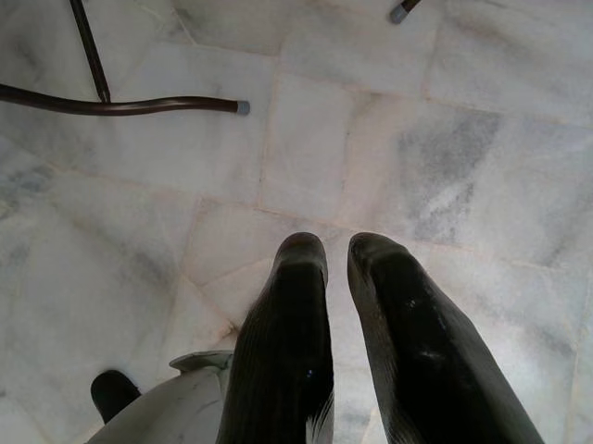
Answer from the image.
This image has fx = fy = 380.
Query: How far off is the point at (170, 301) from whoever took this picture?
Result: The depth of the point at (170, 301) is 26.6 inches.
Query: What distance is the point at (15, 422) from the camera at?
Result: From the lens, the point at (15, 422) is about 26.6 inches away.
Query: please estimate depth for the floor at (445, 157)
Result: The camera depth at the floor at (445, 157) is 26.3 inches.
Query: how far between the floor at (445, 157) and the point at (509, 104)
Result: Between the floor at (445, 157) and the point at (509, 104), the distance is 6.0 inches.
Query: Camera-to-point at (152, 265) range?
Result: Relative to the camera, the point at (152, 265) sits at a depth of 27.2 inches.
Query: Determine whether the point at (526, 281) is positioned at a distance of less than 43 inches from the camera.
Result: yes
